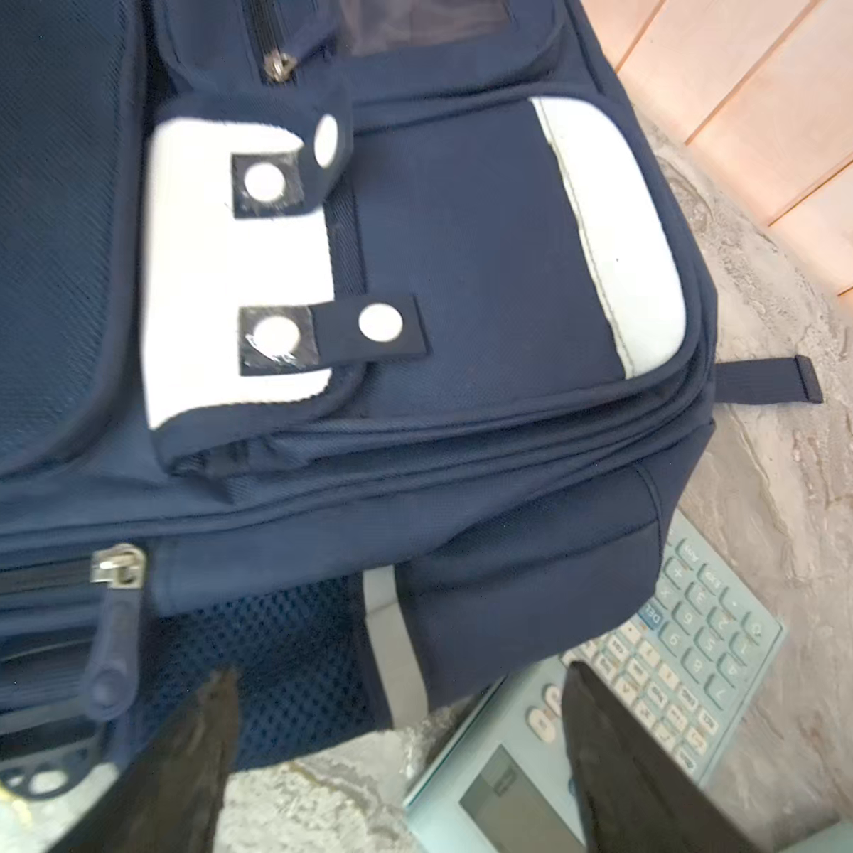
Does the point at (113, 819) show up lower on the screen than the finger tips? yes
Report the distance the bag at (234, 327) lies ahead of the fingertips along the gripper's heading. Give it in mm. 77 millimetres
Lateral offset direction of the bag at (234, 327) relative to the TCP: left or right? left
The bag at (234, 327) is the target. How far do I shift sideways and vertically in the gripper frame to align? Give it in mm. 47 millimetres to the left and 46 millimetres up
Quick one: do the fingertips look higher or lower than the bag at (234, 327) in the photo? lower
